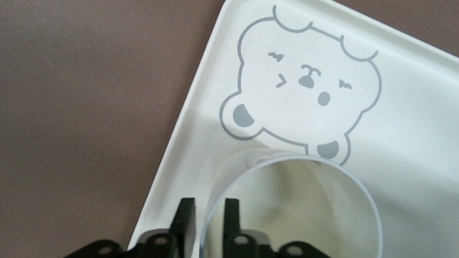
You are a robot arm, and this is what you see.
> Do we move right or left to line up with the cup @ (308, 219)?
My answer: right.
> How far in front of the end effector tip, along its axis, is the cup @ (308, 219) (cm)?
Still 3.0cm.
